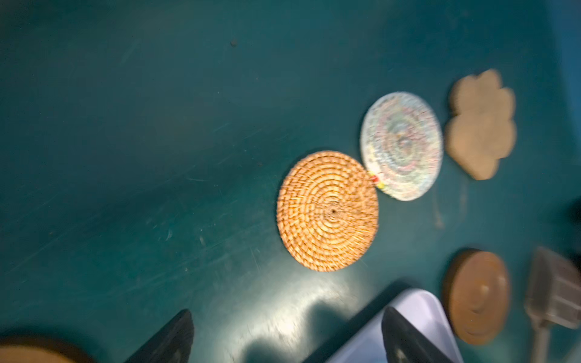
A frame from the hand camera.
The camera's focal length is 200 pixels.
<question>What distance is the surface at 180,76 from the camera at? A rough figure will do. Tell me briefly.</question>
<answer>156 millimetres from the camera.</answer>
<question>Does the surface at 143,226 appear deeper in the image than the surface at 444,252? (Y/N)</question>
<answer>N</answer>
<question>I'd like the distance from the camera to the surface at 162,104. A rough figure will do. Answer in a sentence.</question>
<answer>The surface at 162,104 sits about 152 millimetres away.</answer>
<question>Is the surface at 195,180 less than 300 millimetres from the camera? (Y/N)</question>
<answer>Y</answer>
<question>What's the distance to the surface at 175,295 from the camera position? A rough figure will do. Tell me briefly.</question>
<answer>157 millimetres, roughly.</answer>
